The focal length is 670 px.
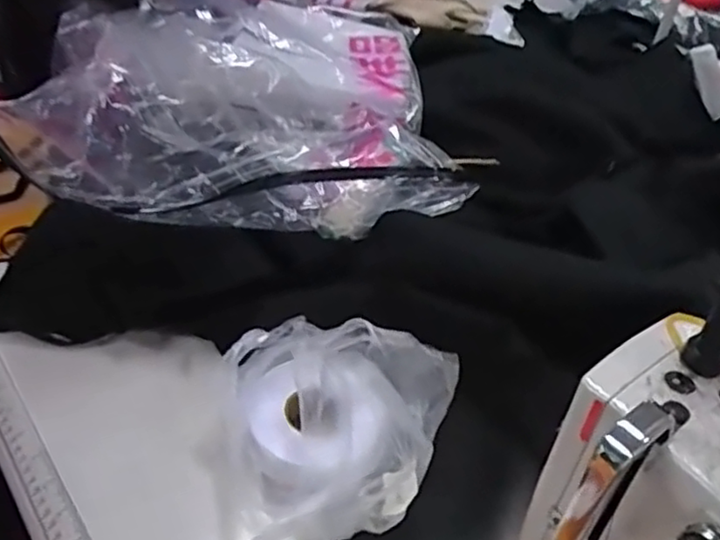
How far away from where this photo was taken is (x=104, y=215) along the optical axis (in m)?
0.50

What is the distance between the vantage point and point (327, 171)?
543 millimetres

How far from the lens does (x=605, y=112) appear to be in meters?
0.74

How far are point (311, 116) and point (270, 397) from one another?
29.1 cm

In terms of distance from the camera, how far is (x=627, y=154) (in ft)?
2.45

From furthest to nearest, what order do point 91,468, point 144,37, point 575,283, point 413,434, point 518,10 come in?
point 518,10
point 144,37
point 575,283
point 91,468
point 413,434

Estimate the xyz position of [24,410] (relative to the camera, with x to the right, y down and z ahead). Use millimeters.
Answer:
(-241, 101, 496)

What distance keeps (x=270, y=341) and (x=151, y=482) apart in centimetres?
12.1

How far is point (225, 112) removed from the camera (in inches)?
23.57

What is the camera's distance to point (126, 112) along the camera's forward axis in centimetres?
49.0

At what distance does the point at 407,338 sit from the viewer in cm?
44.4

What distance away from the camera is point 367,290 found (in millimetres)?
531

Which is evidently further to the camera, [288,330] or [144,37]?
[144,37]

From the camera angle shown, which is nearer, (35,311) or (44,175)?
(44,175)

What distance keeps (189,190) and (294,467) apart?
23.3cm

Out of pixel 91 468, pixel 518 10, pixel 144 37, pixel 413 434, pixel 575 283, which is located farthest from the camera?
pixel 518 10

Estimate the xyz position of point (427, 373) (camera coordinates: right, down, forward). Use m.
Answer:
(0.044, 0.068, 0.439)

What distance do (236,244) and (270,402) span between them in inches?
5.32

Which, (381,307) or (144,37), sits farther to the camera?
(144,37)

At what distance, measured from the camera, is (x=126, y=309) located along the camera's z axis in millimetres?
536

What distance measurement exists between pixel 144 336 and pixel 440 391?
253mm

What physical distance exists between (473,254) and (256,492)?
238 mm

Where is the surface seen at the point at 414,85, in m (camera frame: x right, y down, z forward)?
(0.056, -0.190, 0.688)
